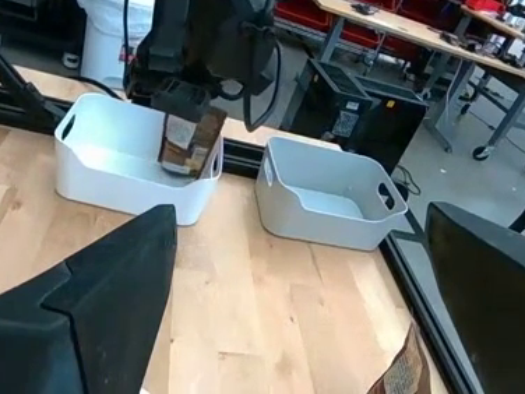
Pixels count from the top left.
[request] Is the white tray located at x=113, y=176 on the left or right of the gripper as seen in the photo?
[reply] left
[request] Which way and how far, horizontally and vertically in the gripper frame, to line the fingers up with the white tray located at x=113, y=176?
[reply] 16.5 centimetres to the left and 15.1 centimetres down
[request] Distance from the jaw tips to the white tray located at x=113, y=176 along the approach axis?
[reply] 35.7 centimetres
